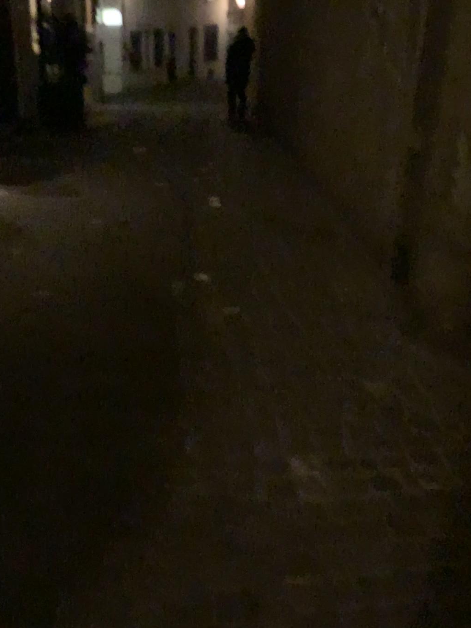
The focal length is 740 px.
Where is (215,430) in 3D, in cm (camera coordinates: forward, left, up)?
(261, 7, -41)

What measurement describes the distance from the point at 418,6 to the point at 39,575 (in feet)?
11.0

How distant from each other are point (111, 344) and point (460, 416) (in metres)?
1.49

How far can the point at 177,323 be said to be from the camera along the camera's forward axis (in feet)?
11.5

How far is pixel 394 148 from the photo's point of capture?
4069 mm

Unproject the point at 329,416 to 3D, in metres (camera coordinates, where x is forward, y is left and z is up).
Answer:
(2.73, -0.35, -0.38)

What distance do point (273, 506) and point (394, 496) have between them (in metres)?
0.38

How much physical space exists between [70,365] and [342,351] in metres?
1.18

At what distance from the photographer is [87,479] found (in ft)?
7.51

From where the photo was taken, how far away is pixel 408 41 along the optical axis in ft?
12.9

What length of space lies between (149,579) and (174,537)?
0.18 meters

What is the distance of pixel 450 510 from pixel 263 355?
3.94ft

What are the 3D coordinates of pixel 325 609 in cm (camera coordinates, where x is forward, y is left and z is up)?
(184, -22, -74)

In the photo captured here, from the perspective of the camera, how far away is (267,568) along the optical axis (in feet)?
6.45

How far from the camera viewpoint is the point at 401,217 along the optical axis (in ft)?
13.1

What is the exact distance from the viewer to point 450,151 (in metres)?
3.51

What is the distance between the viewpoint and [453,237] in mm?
3199

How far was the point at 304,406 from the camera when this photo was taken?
280 cm
